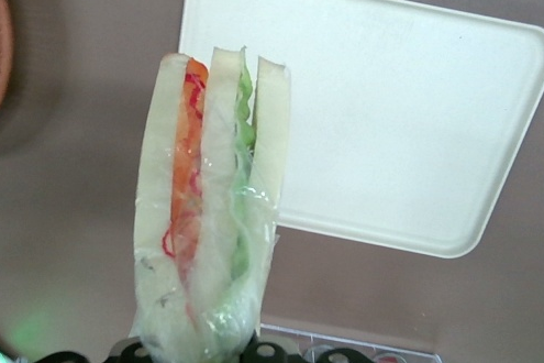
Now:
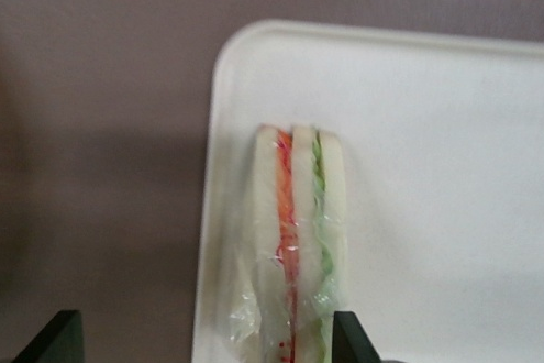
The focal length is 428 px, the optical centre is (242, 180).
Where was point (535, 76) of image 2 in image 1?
[359, 8]
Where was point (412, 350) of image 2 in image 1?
[291, 165]
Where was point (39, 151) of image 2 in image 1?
[74, 34]
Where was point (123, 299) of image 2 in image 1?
[123, 133]
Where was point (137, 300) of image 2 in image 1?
[132, 133]
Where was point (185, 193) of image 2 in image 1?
hidden
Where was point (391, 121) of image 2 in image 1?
[284, 28]
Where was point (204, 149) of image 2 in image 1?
[178, 38]
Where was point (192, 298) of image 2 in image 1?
hidden
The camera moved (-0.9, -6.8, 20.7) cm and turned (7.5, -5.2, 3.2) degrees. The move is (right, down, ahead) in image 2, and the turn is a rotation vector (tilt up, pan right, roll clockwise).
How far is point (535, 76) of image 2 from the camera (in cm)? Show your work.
Same point in image 1: (359, 8)
Lens distortion: small
With the camera's turn undone = (359, 8) rotated by (-7.5, 5.2, -3.2) degrees = (388, 59)
Disparity in x = 388 - 535 = -147 px
Pixels from centre = 388 - 242 = 146 px
Depth = (focal length * move right - pixels from centre * move ahead) / disparity = (428 * (-0.9) - 146 * 20.7) / (-147) = (-385.2 - 3022.2) / (-147) = -3407.4 / (-147) = 23.2 cm
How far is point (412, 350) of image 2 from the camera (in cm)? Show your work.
Same point in image 1: (291, 165)
Lens distortion: small
With the camera's turn undone = (291, 165) rotated by (-7.5, 5.2, -3.2) degrees = (332, 217)
Disparity in y = 217 - 350 = -133 px
Pixels from centre = 217 - 180 = 37 px
Depth = (focal length * move down - pixels from centre * move ahead) / disparity = (428 * (-6.8) - 37 * 20.7) / (-133) = (-2910.4 - 765.9) / (-133) = -3676.3 / (-133) = 27.6 cm
